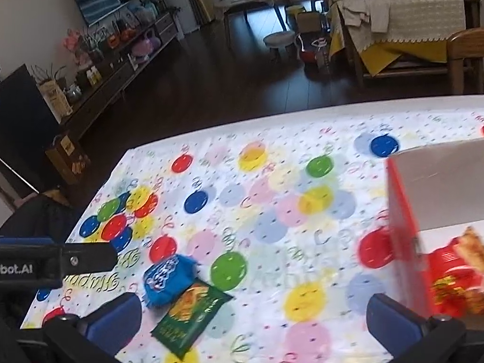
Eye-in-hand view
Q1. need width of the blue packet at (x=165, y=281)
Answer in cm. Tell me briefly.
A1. The width of the blue packet at (x=165, y=281) is 6.2 cm.

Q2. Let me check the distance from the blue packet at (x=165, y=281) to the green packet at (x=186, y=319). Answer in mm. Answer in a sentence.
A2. The distance separating the blue packet at (x=165, y=281) and the green packet at (x=186, y=319) is roughly 47 mm.

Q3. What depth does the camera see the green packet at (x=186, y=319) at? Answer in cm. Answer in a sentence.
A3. The green packet at (x=186, y=319) appears at a camera distance of 35.3 cm.

